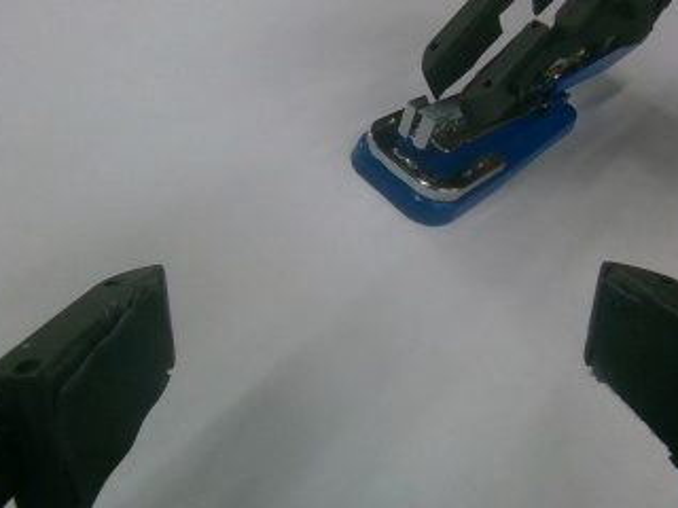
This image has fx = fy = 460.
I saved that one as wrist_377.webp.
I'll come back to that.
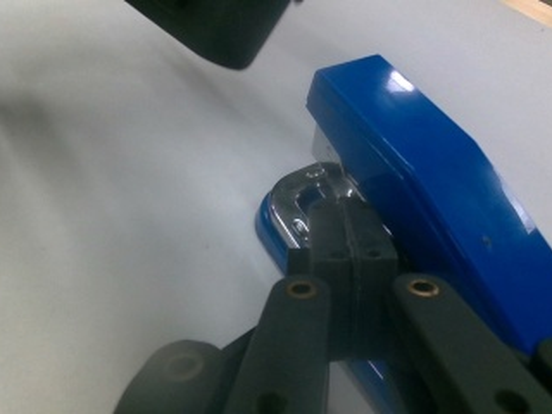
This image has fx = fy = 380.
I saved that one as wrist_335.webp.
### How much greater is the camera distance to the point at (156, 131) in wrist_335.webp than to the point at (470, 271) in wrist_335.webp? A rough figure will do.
4 inches

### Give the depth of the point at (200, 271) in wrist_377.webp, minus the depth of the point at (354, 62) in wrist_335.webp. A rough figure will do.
3 inches

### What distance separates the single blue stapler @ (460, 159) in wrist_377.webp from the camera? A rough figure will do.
8 inches

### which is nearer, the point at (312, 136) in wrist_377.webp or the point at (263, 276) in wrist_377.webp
the point at (263, 276) in wrist_377.webp

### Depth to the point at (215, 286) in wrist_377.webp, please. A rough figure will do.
7 inches

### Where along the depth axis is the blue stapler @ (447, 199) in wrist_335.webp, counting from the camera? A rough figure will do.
3 inches

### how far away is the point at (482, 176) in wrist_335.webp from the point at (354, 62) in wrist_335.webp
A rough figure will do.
2 inches

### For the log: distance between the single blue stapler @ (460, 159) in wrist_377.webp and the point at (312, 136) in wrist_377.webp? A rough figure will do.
3 inches

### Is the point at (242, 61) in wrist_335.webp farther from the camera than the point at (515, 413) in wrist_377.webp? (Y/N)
N

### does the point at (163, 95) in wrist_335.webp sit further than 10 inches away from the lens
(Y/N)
N

